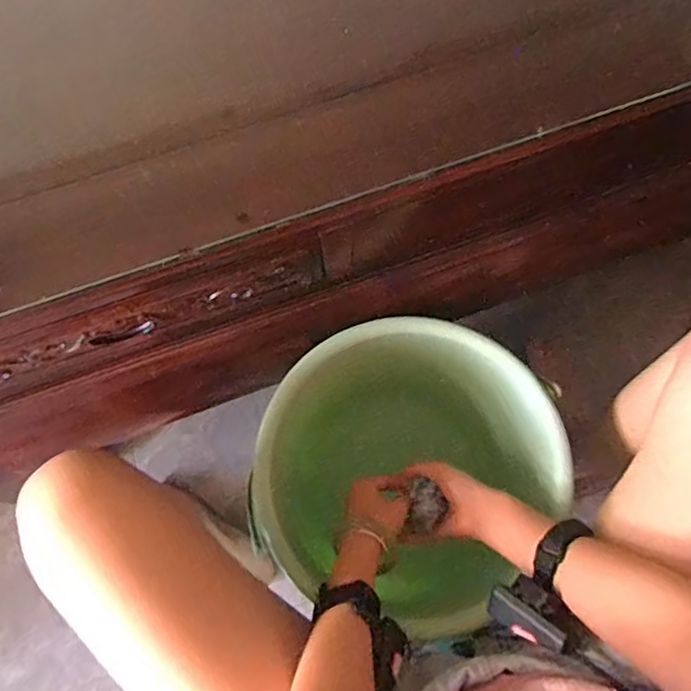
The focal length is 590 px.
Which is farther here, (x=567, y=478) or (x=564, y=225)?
(x=564, y=225)

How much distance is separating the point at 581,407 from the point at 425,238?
374 millimetres

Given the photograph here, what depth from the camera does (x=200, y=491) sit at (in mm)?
865

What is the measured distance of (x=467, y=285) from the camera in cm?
95.0

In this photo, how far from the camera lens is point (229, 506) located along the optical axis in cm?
88.2

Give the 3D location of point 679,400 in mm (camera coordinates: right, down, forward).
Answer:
(292, 48, 524)

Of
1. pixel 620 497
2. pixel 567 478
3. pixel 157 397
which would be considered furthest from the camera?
pixel 157 397

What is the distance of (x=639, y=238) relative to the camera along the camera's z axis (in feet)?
2.793

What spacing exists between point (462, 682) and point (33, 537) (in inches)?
13.93

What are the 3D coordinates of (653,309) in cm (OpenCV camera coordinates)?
(45.9, -5.4, 88.4)

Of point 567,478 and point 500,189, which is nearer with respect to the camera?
point 567,478

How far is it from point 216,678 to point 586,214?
0.757 meters

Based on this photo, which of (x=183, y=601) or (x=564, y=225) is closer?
(x=183, y=601)

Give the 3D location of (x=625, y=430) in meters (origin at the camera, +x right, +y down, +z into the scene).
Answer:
(0.301, 0.090, 0.643)

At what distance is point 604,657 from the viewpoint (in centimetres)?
48.0

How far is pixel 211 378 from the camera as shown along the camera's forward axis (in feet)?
2.319

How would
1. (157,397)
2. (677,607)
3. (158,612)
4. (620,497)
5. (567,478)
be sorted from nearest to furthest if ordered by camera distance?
(677,607), (158,612), (620,497), (567,478), (157,397)

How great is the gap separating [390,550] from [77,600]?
282mm

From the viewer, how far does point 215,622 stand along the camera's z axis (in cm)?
47.9

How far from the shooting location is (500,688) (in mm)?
460

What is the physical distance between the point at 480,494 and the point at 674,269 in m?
0.491

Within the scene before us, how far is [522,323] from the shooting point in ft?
3.134

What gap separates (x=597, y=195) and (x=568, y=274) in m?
0.125
